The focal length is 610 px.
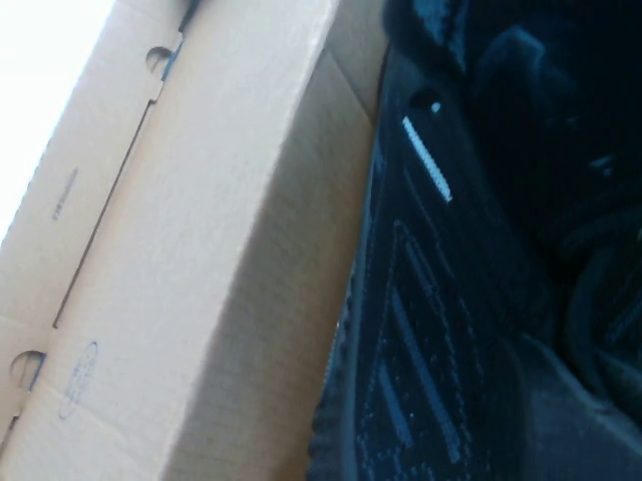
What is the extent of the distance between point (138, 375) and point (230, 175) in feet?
0.21

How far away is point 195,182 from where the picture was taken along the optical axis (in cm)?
21.4

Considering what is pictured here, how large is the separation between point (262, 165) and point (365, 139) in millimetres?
51

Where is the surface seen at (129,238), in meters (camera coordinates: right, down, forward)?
(-0.080, -0.006, 0.259)

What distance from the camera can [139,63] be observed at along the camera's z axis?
354 mm

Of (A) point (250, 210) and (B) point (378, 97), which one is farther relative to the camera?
(B) point (378, 97)

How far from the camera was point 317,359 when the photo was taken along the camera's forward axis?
0.608 feet

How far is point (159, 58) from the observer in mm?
360

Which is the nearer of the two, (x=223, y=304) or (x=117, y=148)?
(x=223, y=304)

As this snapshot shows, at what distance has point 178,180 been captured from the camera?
9.22 inches

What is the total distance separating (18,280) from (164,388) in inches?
7.62

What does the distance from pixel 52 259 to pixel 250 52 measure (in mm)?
168

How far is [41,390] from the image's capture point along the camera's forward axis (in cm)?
28.3

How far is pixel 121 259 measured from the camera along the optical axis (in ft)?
0.84

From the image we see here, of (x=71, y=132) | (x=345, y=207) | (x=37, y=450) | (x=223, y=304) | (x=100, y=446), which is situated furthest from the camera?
(x=71, y=132)

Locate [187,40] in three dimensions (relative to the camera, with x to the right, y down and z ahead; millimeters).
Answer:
(-76, -124, 356)

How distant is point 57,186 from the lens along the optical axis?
0.33 meters

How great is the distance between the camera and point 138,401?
168 mm

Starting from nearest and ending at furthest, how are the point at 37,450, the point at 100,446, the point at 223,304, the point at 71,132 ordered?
the point at 223,304
the point at 100,446
the point at 37,450
the point at 71,132

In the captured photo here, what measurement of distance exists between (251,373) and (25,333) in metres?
0.20

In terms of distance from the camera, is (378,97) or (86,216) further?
(86,216)

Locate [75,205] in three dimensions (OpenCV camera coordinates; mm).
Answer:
(-130, -26, 330)

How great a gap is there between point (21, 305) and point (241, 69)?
0.18 meters
